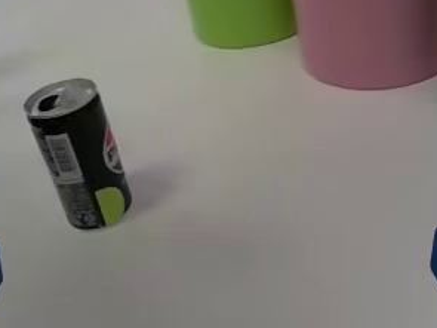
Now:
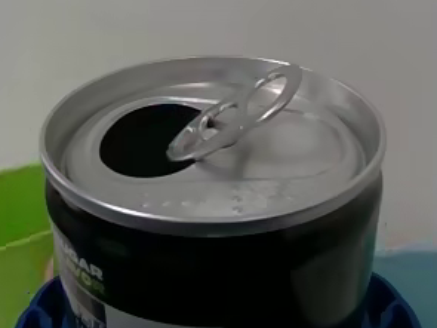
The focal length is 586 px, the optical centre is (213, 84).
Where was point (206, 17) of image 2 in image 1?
out of view
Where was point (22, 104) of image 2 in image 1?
out of view
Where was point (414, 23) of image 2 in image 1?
out of view
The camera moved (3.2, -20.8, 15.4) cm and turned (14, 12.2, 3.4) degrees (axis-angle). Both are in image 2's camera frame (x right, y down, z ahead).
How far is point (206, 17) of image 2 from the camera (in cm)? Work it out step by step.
Match in image 1: out of view, so can't triangulate
Depth by eye ≈ 48.2 cm
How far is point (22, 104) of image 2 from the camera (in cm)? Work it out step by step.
Match in image 1: out of view, so can't triangulate
Depth by eye ≈ 69.9 cm
